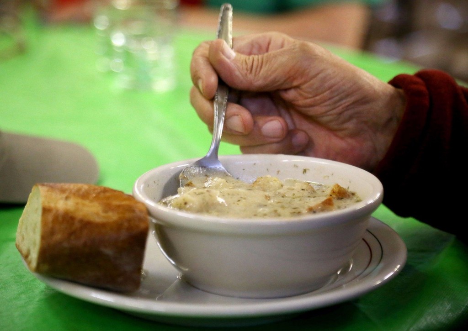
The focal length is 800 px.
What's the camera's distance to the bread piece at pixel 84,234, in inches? 17.3 in
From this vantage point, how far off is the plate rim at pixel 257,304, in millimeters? 420 mm
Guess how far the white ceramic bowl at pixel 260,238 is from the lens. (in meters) 0.439 m
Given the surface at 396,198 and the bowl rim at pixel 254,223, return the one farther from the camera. the surface at 396,198
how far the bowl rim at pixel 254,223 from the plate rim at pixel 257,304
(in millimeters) 43 mm
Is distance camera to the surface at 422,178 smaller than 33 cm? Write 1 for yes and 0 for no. 0
